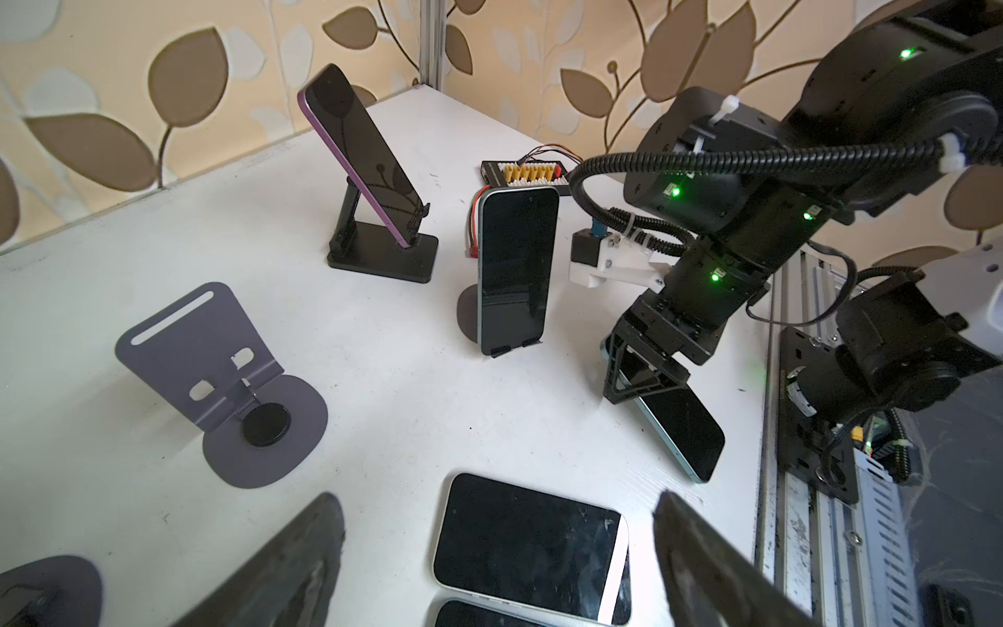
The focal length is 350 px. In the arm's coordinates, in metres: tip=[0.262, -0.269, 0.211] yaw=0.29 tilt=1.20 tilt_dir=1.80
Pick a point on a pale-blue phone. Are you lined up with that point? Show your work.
Pale-blue phone: pixel (680, 434)
Spot straight below the gripper: (452, 595)
Gap right in the picture ~ 0.200 m
Gap up in the picture ~ 0.109 m
Picture right, in the arm's axes = (cos(yaw), sin(yaw)) = (cos(0.29), sin(0.29)) = (0.958, 0.286)
Picture up, in the arm's axes = (-sin(yaw), cos(yaw)) = (-0.286, 0.958)
Move = gap right * picture right + gap up * picture up = 0.200 * (0.958, 0.286) + 0.109 * (-0.286, 0.958) = (0.160, 0.162) m
Goal = tip + move = (0.262, -0.269) + (0.160, 0.162) = (0.422, -0.107) m
Distance to move = sqrt(0.160**2 + 0.162**2) = 0.228 m
Lined up (within 0.02 m)? 0.228 >= 0.02, so no
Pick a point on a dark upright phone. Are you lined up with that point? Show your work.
Dark upright phone: pixel (516, 272)
Spot straight below the gripper: (452, 595)
Gap right in the picture ~ 0.034 m
Gap up in the picture ~ 0.205 m
Picture right, in the arm's axes = (cos(yaw), sin(yaw)) = (cos(0.29), sin(0.29)) = (0.958, 0.286)
Picture up, in the arm's axes = (-sin(yaw), cos(yaw)) = (-0.286, 0.958)
Move = gap right * picture right + gap up * picture up = 0.034 * (0.958, 0.286) + 0.205 * (-0.286, 0.958) = (-0.026, 0.206) m
Goal = tip + move = (0.262, -0.269) + (-0.026, 0.206) = (0.236, -0.063) m
Distance to move = sqrt((-0.026)**2 + 0.206**2) = 0.208 m
Lined up (within 0.02 m)? 0.208 >= 0.02, so no
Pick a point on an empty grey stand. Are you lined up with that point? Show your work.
Empty grey stand: pixel (217, 369)
Spot straight below the gripper: (452, 595)
Gap right in the picture ~ -0.166 m
Gap up in the picture ~ 0.105 m
Picture right, in the arm's axes = (cos(yaw), sin(yaw)) = (cos(0.29), sin(0.29)) = (0.958, 0.286)
Picture up, in the arm's axes = (-sin(yaw), cos(yaw)) = (-0.286, 0.958)
Move = gap right * picture right + gap up * picture up = -0.166 * (0.958, 0.286) + 0.105 * (-0.286, 0.958) = (-0.189, 0.053) m
Goal = tip + move = (0.262, -0.269) + (-0.189, 0.053) = (0.073, -0.216) m
Distance to move = sqrt((-0.189)**2 + 0.053**2) = 0.196 m
Lined up (within 0.02 m)? 0.196 >= 0.02, so no
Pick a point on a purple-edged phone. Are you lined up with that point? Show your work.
Purple-edged phone: pixel (363, 162)
Spot straight below the gripper: (452, 595)
Gap right in the picture ~ -0.107 m
Gap up in the picture ~ 0.276 m
Picture right, in the arm's axes = (cos(yaw), sin(yaw)) = (cos(0.29), sin(0.29)) = (0.958, 0.286)
Picture up, in the arm's axes = (-sin(yaw), cos(yaw)) = (-0.286, 0.958)
Move = gap right * picture right + gap up * picture up = -0.107 * (0.958, 0.286) + 0.276 * (-0.286, 0.958) = (-0.181, 0.234) m
Goal = tip + move = (0.262, -0.269) + (-0.181, 0.234) = (0.081, -0.035) m
Distance to move = sqrt((-0.181)**2 + 0.234**2) = 0.296 m
Lined up (within 0.02 m)? 0.296 >= 0.02, so no
